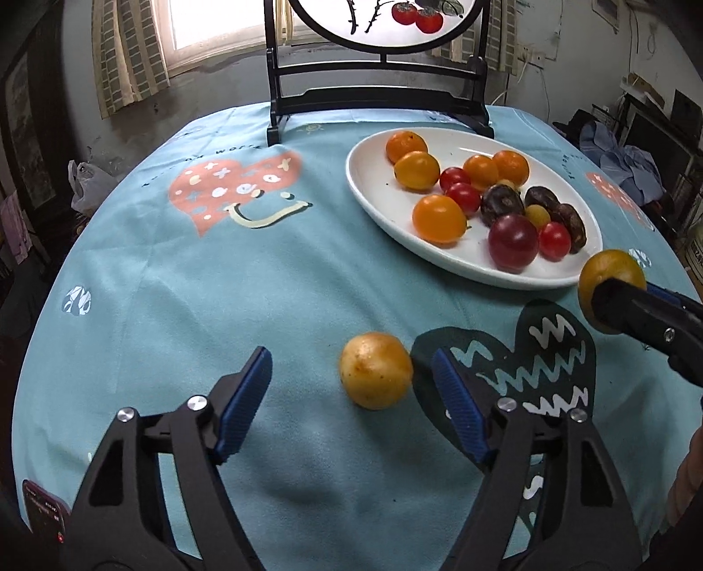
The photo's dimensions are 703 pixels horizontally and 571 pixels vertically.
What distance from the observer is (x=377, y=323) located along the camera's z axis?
15.6cm

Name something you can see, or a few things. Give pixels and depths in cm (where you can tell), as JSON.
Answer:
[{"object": "yellow-orange fruit", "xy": [375, 370], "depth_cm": 11.1}, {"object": "white oval plate", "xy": [378, 193], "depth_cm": 23.0}, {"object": "yellow-green citrus fruit", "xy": [608, 268]}, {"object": "phone", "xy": [44, 509]}]

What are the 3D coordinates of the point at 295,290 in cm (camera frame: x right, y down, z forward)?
(-3.6, 0.8, 17.1)

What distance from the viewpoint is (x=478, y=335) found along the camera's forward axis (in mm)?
151

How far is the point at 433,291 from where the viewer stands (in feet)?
0.561

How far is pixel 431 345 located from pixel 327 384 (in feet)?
0.205

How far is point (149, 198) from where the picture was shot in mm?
233

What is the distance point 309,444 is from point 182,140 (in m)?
0.510

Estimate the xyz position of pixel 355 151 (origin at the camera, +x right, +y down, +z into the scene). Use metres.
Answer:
(0.004, -0.120, 0.235)

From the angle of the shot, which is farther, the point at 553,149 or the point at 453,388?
the point at 553,149

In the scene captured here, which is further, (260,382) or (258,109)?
(258,109)

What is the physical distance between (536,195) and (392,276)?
6.87 inches

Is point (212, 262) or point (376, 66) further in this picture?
point (376, 66)

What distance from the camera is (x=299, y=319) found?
0.158m

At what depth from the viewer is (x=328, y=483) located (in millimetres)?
101

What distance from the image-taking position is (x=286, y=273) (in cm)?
18.0

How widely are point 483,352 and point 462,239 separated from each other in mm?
90

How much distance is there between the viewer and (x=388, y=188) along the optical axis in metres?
0.241
